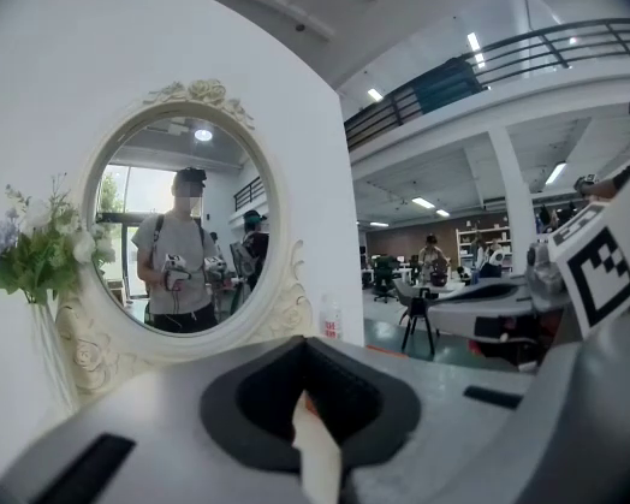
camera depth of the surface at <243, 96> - 16.6 inches
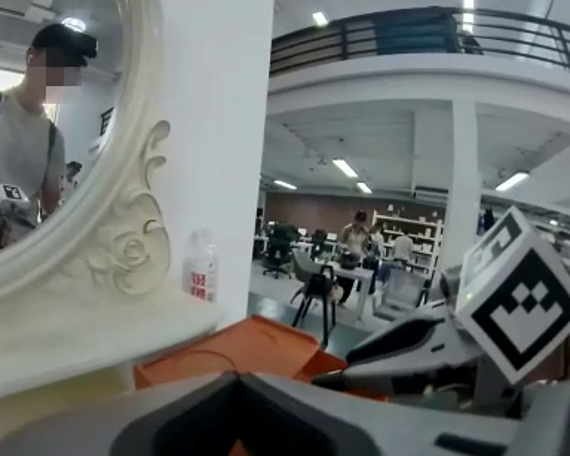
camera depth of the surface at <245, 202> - 25.5 inches
